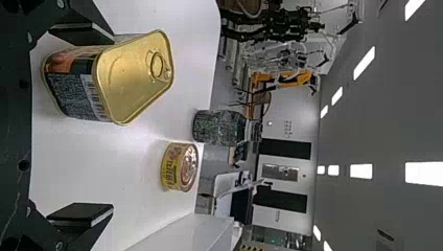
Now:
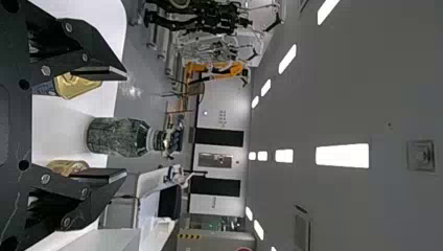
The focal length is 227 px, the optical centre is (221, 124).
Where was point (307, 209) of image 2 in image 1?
[394, 236]
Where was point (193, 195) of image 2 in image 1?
[256, 205]
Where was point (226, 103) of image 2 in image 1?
[292, 112]
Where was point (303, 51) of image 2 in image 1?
[383, 53]
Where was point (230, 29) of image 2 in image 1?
[300, 35]
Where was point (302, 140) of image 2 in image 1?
[383, 154]
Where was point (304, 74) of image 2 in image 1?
[386, 79]
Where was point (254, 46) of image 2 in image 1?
[325, 51]
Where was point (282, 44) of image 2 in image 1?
[358, 47]
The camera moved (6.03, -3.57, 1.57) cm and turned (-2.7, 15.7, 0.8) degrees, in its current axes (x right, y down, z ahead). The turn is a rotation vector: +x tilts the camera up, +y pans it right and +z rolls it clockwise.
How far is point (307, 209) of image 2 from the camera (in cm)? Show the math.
Same point in image 1: (394, 236)
Lens distortion: small
Without the rotation = (394, 236) rotated by (2.7, -15.7, -0.8) degrees = (310, 206)
Parallax in x = 310 − 307 = 3 px, too small to triangulate
Estimated depth ≈ 378.5 cm
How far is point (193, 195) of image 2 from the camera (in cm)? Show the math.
Same point in image 1: (256, 205)
Lens distortion: small
Without the rotation = (256, 205) rotated by (2.7, -15.7, -0.8) degrees = (194, 193)
Parallax in y = 193 − 195 = -2 px, too small to triangulate
Estimated depth ≈ 771.2 cm
